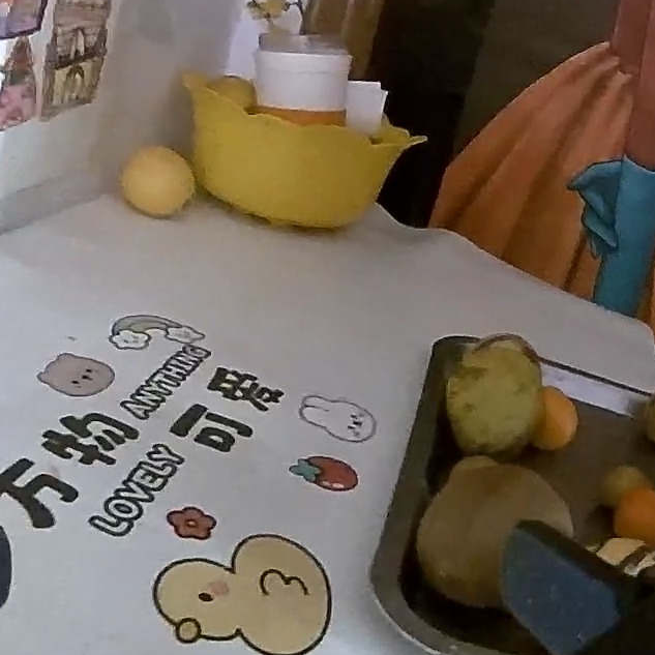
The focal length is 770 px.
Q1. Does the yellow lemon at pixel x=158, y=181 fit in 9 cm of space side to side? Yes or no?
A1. Yes

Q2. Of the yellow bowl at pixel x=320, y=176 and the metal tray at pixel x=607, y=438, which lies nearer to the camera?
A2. metal tray

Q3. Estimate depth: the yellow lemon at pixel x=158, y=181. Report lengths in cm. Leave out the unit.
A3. 58.5

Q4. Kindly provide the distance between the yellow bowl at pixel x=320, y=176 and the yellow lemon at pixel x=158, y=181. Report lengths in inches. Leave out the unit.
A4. 5.1

